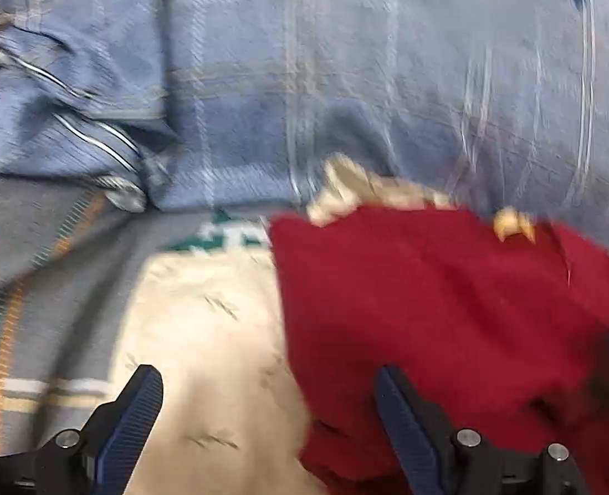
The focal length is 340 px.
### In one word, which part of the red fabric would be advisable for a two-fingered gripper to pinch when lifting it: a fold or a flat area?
Fold

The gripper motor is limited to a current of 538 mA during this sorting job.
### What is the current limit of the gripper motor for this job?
The gripper motor is limited to 538 mA.

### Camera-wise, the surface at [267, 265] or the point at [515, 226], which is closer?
The surface at [267, 265]

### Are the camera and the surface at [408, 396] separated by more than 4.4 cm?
Yep

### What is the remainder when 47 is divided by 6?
The remainder when 47 is divided by 6 is 5.

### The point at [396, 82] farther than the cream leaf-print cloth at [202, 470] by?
Around 11.8 cm

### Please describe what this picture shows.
The picture shows a two-fingered gripper positioned over several pieces of fabric in blue, grey, cream and red.

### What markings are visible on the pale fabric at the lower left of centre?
The pale fabric bears small, dark, sprig-like markings scattered over its surface.

